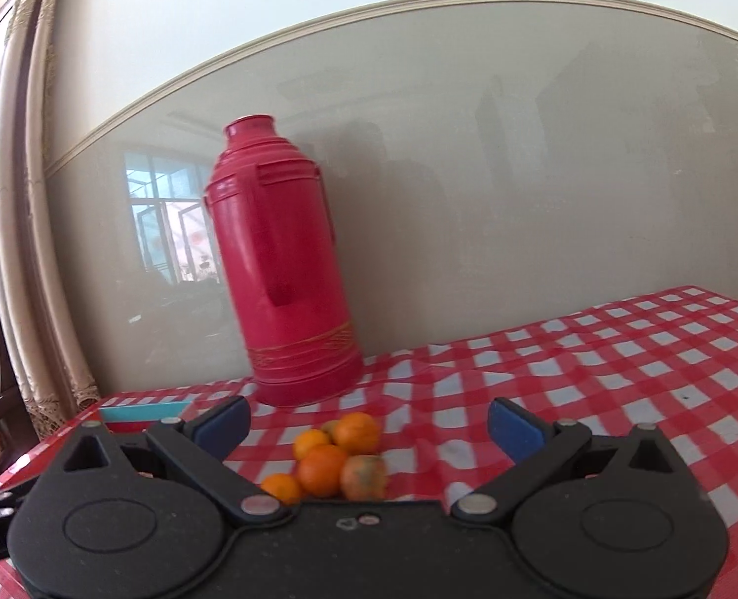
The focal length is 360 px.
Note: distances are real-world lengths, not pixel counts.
Point x=459, y=458 and point x=470, y=288 are 32.3 centimetres apart.
The camera sees point x=600, y=428 at a depth of 24.0 centimetres.
Of the two, point x=459, y=458 and point x=470, y=288, the farther is point x=470, y=288.
As the crow flies, point x=391, y=9 to point x=418, y=455 is 63.2 centimetres.
In terms of distance to the camera, between point x=134, y=228 and point x=390, y=480 the larger belongs to point x=134, y=228.
From the camera, point x=391, y=9 is more distant than point x=418, y=455 by 18.5 centimetres.
Measured point to point, point x=600, y=428 and point x=134, y=228 are 76.3 centimetres apart.
